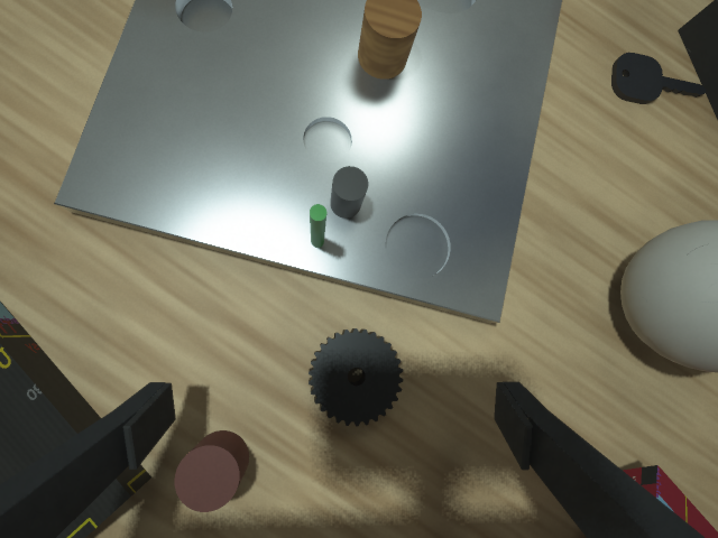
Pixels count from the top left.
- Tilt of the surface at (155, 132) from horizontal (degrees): 0
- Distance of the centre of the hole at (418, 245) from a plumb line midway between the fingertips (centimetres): 6
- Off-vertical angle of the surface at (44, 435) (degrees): 74
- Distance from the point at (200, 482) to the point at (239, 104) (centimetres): 14
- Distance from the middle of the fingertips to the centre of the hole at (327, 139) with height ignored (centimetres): 10
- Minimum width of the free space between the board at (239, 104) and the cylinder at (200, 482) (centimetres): 7
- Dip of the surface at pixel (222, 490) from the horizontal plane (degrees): 0
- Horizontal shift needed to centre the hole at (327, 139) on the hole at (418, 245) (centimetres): 6
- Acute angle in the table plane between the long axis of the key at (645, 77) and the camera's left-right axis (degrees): 8
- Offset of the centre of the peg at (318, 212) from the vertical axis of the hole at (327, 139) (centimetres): 4
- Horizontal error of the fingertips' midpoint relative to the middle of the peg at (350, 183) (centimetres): 7
